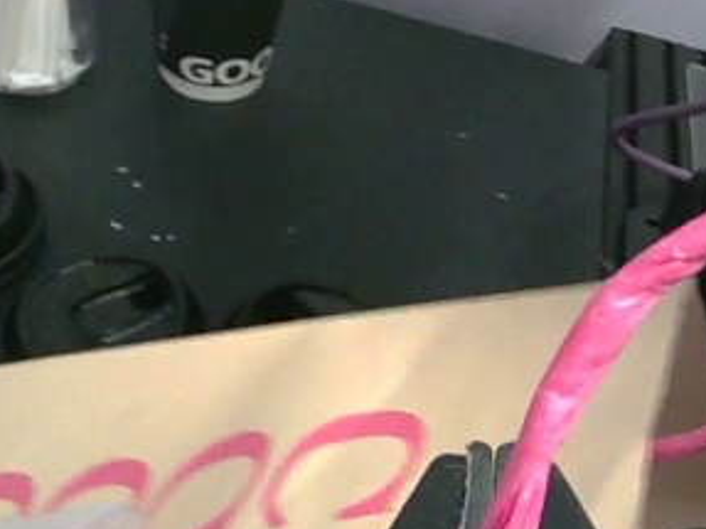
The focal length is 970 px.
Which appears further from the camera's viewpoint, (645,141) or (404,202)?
(645,141)

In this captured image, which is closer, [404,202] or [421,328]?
[421,328]

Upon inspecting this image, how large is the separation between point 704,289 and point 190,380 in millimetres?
281

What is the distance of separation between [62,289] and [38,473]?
0.248 m

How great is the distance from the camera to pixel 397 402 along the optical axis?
171 millimetres

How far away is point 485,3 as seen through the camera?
0.714 meters

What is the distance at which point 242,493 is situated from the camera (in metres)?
0.182

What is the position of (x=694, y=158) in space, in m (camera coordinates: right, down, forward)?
(0.222, -0.068, 0.601)

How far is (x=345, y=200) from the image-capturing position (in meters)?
0.536

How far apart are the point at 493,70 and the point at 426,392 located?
1.663 feet

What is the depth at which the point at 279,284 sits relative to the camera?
0.490 meters

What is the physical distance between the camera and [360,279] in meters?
0.499

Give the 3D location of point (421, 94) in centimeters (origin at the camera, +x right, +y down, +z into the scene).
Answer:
(4.5, -10.9, 61.2)

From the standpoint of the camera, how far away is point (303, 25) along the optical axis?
64.3cm

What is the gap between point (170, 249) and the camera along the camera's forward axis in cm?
49.6

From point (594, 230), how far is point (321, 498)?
40.9cm

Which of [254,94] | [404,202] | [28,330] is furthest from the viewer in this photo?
[254,94]

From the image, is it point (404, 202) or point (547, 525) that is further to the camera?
point (404, 202)

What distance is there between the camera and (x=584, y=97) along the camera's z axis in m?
0.638

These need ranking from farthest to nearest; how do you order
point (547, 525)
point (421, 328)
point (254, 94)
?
point (254, 94)
point (421, 328)
point (547, 525)

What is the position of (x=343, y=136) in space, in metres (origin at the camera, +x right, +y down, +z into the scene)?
(-0.005, -0.076, 0.572)

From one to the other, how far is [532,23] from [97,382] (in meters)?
0.581

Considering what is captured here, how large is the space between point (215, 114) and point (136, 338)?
0.178m
